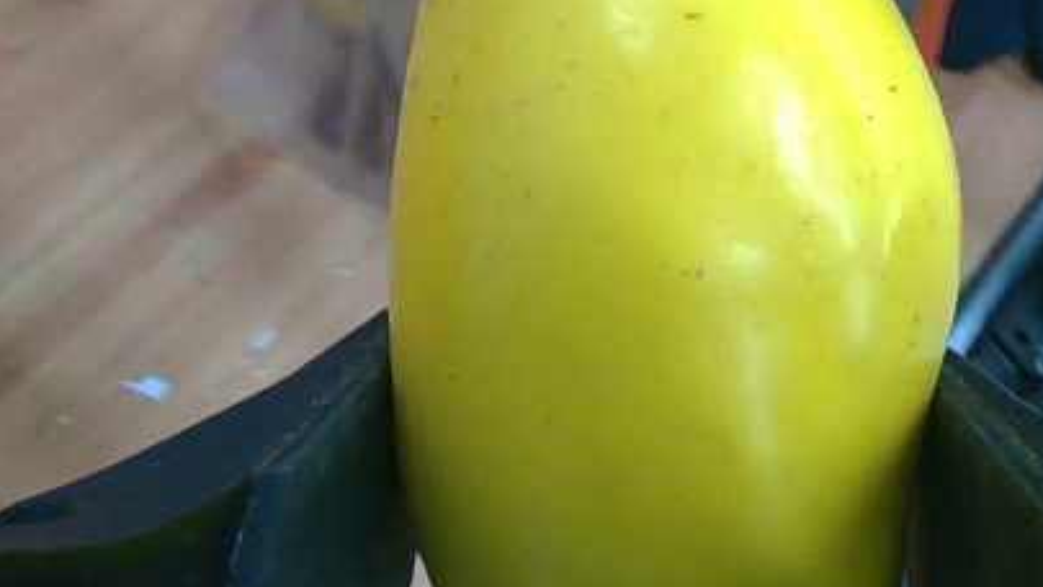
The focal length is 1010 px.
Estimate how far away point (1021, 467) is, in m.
0.090
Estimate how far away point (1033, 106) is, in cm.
54.9
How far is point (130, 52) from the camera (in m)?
0.379
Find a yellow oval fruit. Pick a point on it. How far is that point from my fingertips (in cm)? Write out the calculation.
Where the fingertips would meet: at (664, 332), depth ≈ 14.9 cm
Yellow oval fruit: at (673, 196), depth ≈ 9.3 cm
Ahead = object depth − fingertip depth = 9.3 − 14.9 = -5.6 cm
Right of the fingertips ≈ 0.1 cm
Down from the fingertips ≈ -1.9 cm
Total distance = √(ahead² + right² + down²) = √((-5.6)² + 0.1² + (-1.9)²) = 5.9 cm
